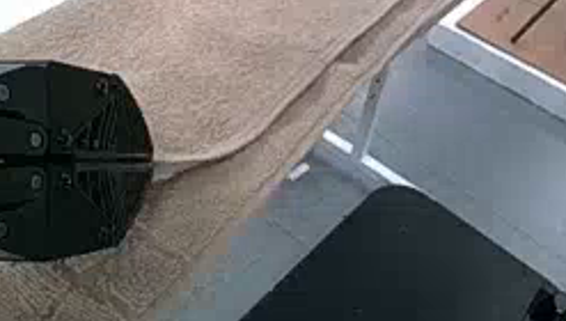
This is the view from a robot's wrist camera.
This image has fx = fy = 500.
**dist point (415, 115) to point (260, 269)? Use centimetres. A rough figure will do.**
Approx. 72cm

**Tell me which of point (411, 202) and point (415, 115) sits nearer to the lens.**
Point (411, 202)

**Judge whether point (392, 294) lies more than 170cm away from the camera.**
No

**I want to know how far point (260, 269) is from the camera. Use centimetres. A rough figure will do.**
Approx. 111cm

**How far does the camera sit from point (310, 189)? Use centimetres. A rough figure will do.**
Approx. 127cm

